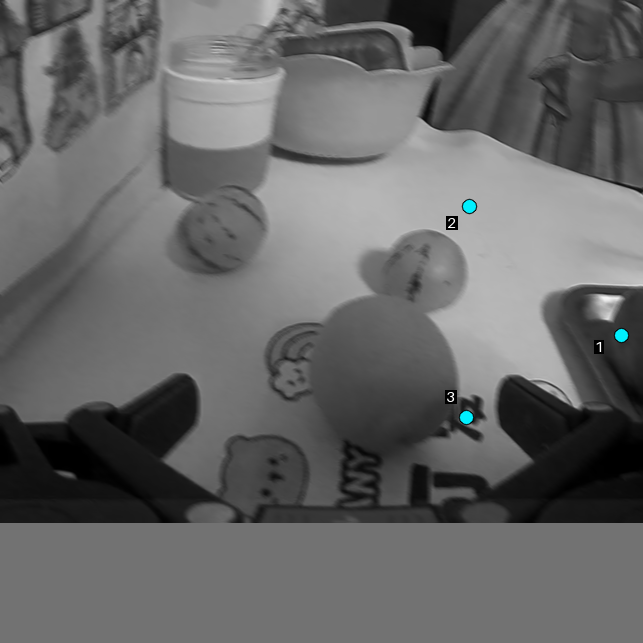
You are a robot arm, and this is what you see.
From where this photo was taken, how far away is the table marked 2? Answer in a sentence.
The distance between the lens and the table marked 2 is 38.1 centimeters.
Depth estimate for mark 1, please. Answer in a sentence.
Mark 1 lies at roughly 20.6 centimeters from the camera.
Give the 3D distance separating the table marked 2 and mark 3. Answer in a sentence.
Measured in 3D, the distance from the table marked 2 to mark 3 is 22.8 centimeters.
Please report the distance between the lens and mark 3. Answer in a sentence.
Mark 3 sits 19.5 centimeters from the camera.
